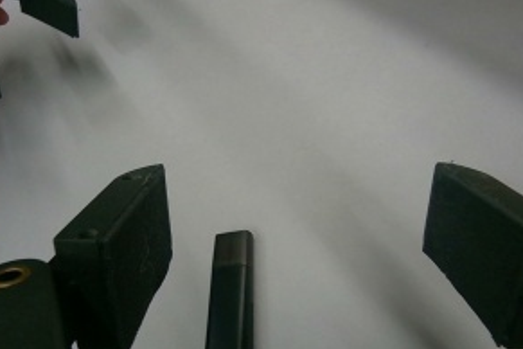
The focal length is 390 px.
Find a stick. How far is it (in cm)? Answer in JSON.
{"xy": [229, 310], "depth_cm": 14.7}
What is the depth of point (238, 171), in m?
0.185
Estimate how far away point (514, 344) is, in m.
0.075
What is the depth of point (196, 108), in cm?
21.7
